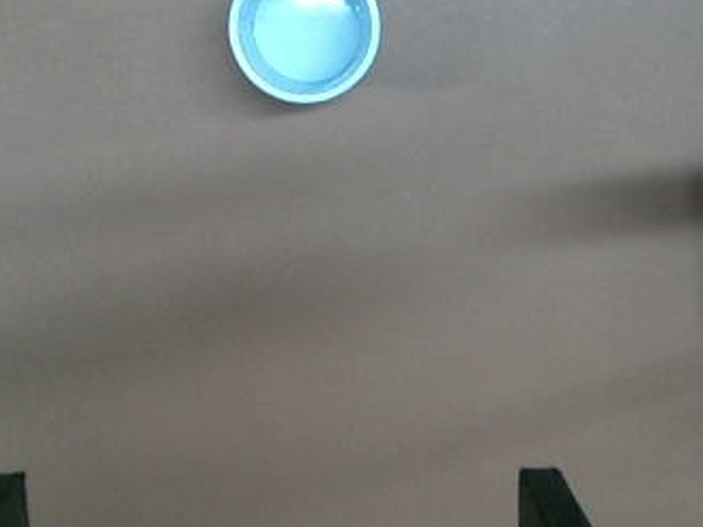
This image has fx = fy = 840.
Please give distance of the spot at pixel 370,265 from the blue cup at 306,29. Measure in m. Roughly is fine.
0.18
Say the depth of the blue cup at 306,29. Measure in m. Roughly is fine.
0.57
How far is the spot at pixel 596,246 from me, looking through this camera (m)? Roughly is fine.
0.62
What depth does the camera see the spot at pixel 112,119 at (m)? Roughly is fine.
0.59
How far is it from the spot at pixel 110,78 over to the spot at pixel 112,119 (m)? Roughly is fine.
0.03
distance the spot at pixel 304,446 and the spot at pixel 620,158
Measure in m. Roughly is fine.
0.32
